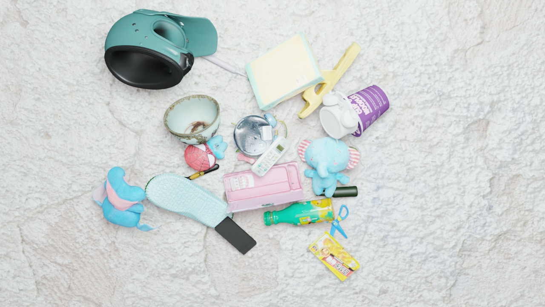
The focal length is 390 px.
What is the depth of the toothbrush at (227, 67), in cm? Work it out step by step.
Edge pixels: (204, 56), (247, 77)
True size parallel to the image plane ≈ 13.8 cm
Apparent size = √((247 - 204)² + (77 - 56)²) = 48 px
Depth = focal length · true size / apparent size = 390 · 13.8 / 48 = 112.1 cm
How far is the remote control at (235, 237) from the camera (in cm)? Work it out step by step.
Edge pixels: (220, 222), (251, 249)
True size parallel to the image plane ≈ 12.4 cm
Apparent size = √((251 - 220)² + (249 - 222)²) = 41 px
Depth = focal length · true size / apparent size = 390 · 12.4 / 41 = 118.0 cm
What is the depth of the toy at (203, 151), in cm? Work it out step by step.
Edge pixels: (185, 160), (227, 145)
True size parallel to the image plane ≈ 13.3 cm
Apparent size = √((227 - 185)² + (160 - 145)²) = 45 px
Depth = focal length · true size / apparent size = 390 · 13.3 / 45 = 115.3 cm
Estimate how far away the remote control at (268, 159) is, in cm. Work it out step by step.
Edge pixels: (286, 139), (255, 174)
True size parallel to the image plane ≈ 13.5 cm
Apparent size = √((286 - 255)² + (174 - 139)²) = 47 px
Depth = focal length · true size / apparent size = 390 · 13.5 / 47 = 112.0 cm
